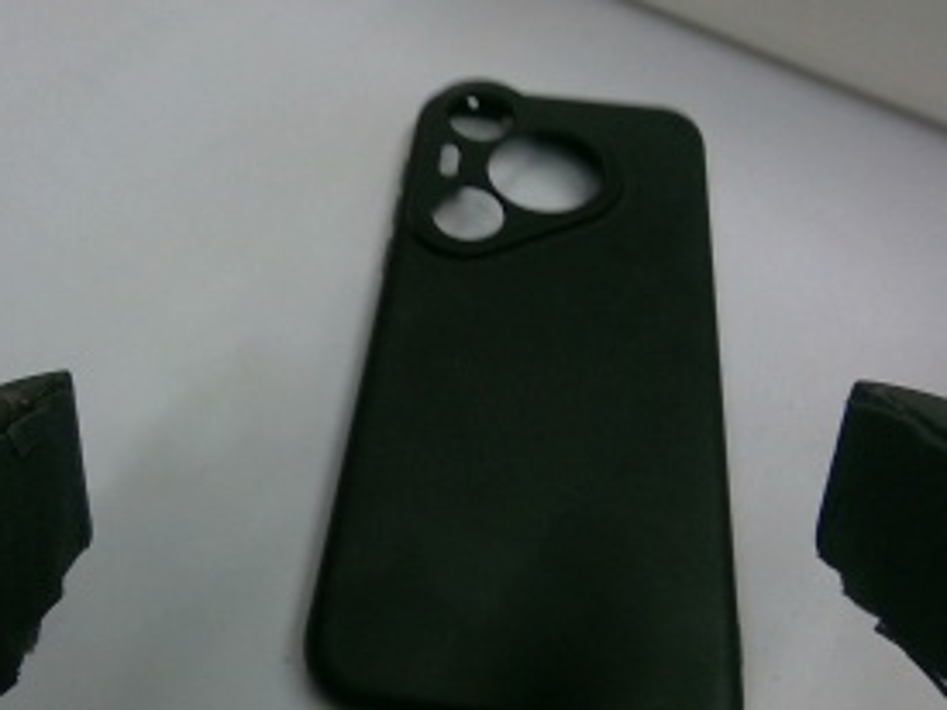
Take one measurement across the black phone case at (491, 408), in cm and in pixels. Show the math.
True span ≈ 7.6 cm
Edge pixels: (361, 385), (724, 450)
Apparent span = √((724 - 361)² + (450 - 385)²) = 369 px
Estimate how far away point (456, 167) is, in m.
0.197
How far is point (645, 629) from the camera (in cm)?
13.4
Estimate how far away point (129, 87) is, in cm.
22.8
